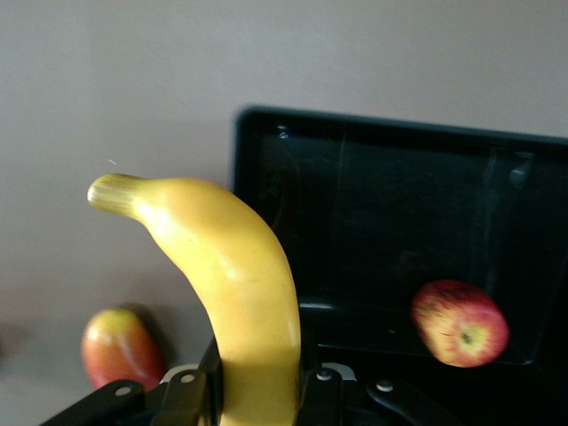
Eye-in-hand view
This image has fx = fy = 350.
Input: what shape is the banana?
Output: long and curved
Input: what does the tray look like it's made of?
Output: it looks like it's made of shiny plastic.
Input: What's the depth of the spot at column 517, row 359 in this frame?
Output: I'd say 36.2 cm.
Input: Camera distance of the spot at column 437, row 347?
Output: It's 29.4 cm away.
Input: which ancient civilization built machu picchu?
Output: machu picchu was built by the inca.
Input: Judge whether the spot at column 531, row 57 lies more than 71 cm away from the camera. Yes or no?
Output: no
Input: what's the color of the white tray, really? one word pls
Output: black
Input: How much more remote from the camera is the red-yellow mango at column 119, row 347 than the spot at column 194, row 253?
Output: 20.0 cm more distance.
